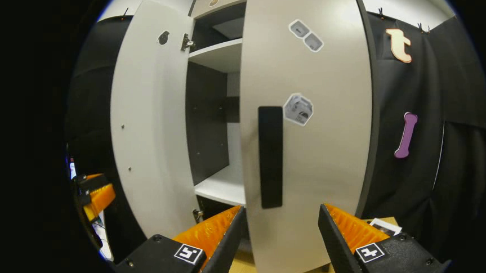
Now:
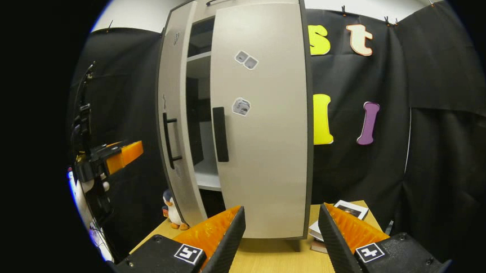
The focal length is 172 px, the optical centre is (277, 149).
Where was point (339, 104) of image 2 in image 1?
[381, 114]
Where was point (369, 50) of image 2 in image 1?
[409, 57]
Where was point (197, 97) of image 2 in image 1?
[226, 94]
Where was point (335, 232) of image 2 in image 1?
on the gripper
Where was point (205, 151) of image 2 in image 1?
[231, 155]
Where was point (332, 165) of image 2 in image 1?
hidden
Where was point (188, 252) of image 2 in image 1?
on the gripper
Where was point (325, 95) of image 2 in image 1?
hidden
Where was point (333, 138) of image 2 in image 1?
hidden
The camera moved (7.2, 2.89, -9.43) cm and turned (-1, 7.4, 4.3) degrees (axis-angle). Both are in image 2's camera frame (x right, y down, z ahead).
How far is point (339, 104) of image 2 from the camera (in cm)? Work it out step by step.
In image 1: (381, 114)
Lens distortion: too large to triangulate
Depth ≈ 95.1 cm
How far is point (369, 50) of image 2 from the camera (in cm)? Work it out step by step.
In image 1: (409, 57)
Lens distortion: too large to triangulate
Depth ≈ 82.3 cm
